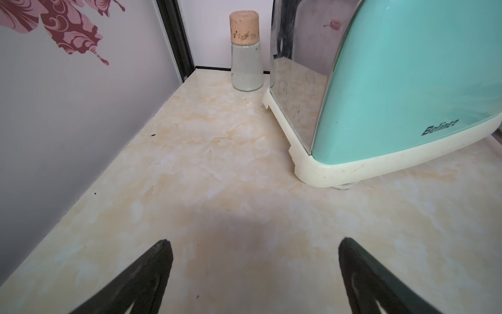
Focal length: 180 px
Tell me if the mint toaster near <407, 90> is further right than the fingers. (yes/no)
yes
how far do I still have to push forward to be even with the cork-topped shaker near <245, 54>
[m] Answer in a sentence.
The approach depth from the fingertips to the cork-topped shaker near <245, 54> is about 0.298 m.
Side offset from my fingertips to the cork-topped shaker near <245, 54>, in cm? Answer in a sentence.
The lateral move that lines the hand up with the cork-topped shaker near <245, 54> is 1.2 cm left.
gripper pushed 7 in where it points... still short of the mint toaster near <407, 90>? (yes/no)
no
